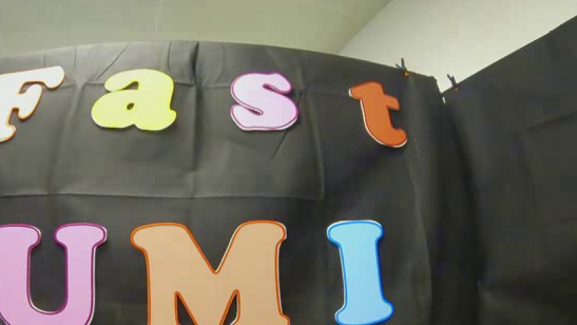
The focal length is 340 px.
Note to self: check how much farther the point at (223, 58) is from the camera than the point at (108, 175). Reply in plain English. Something like 28.7 centimetres.
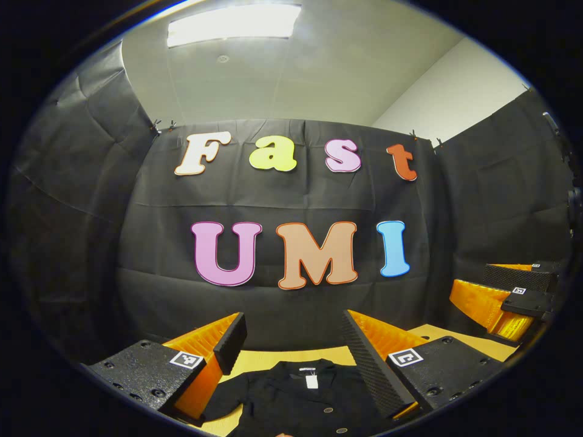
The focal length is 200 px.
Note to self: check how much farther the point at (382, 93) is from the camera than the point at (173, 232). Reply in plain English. Something like 80.9 centimetres.
